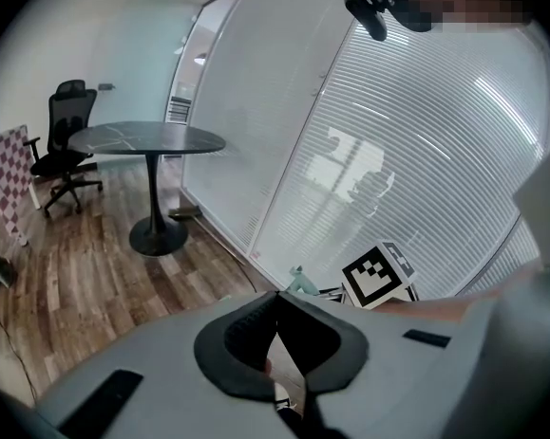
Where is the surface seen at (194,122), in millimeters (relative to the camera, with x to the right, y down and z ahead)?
(-704, -851, 1024)

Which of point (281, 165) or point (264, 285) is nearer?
point (281, 165)

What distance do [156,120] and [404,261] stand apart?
2.476 m

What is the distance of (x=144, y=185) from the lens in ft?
4.011

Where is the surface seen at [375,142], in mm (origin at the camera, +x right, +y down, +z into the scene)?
(408, -315, 474)

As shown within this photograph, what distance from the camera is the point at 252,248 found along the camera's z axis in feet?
3.245

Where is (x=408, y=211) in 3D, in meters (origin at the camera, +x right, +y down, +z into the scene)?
(0.554, -0.034, 0.467)

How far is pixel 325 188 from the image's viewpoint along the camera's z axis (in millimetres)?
642

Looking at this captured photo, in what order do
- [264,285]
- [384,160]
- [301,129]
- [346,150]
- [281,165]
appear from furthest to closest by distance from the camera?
[264,285]
[281,165]
[301,129]
[346,150]
[384,160]

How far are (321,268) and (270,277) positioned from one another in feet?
1.252

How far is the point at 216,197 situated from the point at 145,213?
0.634 metres

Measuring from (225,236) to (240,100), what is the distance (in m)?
0.978

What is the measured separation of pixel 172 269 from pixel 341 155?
110.7cm

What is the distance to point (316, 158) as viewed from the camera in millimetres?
626

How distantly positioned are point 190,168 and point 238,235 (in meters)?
0.832

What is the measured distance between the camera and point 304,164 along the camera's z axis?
66.4 centimetres

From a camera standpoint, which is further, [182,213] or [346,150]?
[182,213]

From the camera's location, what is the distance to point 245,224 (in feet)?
3.259

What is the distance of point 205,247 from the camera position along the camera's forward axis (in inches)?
38.64

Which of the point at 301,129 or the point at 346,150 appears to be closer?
the point at 346,150

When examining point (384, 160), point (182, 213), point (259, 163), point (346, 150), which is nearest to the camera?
point (384, 160)

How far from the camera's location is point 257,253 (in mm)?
1004

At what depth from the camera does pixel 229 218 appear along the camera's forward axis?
1083 mm
